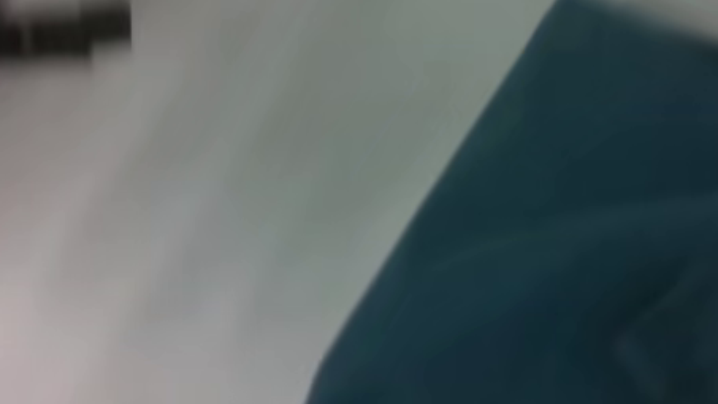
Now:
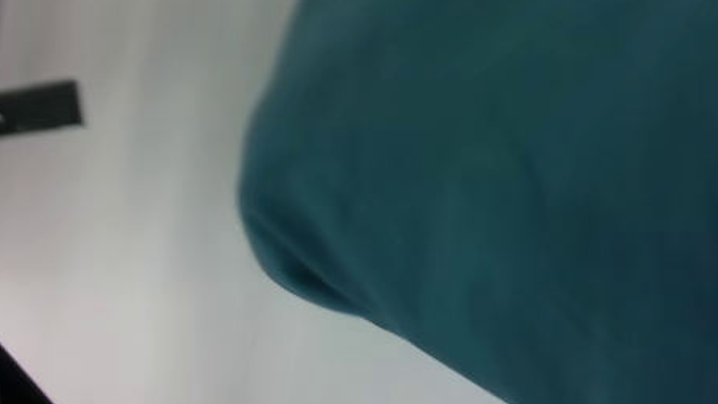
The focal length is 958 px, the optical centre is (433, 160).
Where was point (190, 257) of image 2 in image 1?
[160, 379]
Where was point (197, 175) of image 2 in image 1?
[199, 291]
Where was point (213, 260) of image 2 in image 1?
[188, 397]
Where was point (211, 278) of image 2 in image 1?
out of view
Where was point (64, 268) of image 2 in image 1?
out of view
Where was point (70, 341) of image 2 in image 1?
out of view
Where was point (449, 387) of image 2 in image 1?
out of view
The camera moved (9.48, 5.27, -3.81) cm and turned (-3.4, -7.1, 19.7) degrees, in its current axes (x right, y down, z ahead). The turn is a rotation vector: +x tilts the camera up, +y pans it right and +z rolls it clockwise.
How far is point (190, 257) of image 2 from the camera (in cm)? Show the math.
Match in image 1: (160, 379)
Lens distortion: small
Without the rotation = (160, 379) rotated by (3.4, 7.1, -19.7) degrees = (361, 373)
Shift in x = 361 - 190 = 171 px
Pixels from centre = 361 - 433 = -72 px
Depth = (focal length * move right - pixels from centre * move ahead) / shift = (958 * 9.48 - (-72) * (-3.81)) / 171 = (9081.84 - 274.32) / 171 = 8807.52 / 171 = 51.5 cm
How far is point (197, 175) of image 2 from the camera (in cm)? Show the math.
Match in image 1: (199, 291)
Lens distortion: small
Without the rotation = (199, 291) rotated by (3.4, 7.1, -19.7) degrees = (367, 282)
Shift in x = 367 - 197 = 170 px
Pixels from centre = 367 - 433 = -66 px
Depth = (focal length * move right - pixels from centre * move ahead) / shift = (958 * 9.48 - (-66) * (-3.81)) / 170 = (9081.84 - 251.46) / 170 = 8830.38 / 170 = 51.9 cm
